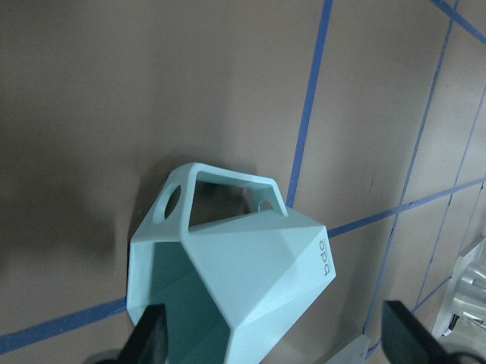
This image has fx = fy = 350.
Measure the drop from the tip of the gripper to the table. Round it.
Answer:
7cm.
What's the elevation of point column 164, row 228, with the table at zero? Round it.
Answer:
3cm.
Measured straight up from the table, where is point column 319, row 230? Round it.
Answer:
5cm.
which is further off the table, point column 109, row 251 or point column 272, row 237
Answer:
Point column 272, row 237.
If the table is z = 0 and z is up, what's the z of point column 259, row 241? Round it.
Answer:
5cm.
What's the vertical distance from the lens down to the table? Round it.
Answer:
15cm.
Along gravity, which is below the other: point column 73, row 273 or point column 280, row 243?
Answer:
Point column 73, row 273.
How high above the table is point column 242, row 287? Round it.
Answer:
7cm.
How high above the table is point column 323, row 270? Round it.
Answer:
6cm.
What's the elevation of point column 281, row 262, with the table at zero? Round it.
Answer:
6cm.
